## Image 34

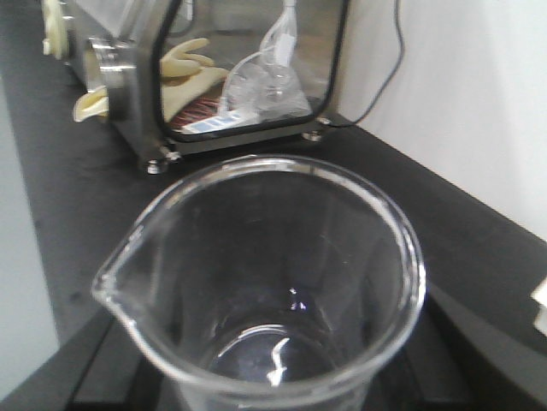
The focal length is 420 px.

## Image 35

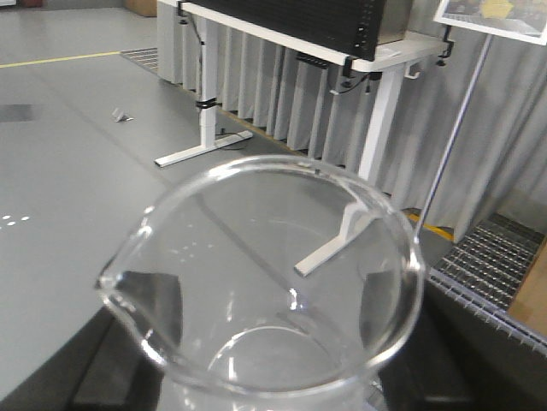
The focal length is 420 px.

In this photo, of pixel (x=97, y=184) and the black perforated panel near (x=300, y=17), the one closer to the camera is the black perforated panel near (x=300, y=17).
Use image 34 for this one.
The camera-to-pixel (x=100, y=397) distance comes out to 7.3cm.
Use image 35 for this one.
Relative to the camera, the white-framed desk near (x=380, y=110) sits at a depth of 148.2cm.
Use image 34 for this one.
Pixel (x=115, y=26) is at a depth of 62.6cm.
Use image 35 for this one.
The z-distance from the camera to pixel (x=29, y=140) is 231.9cm.
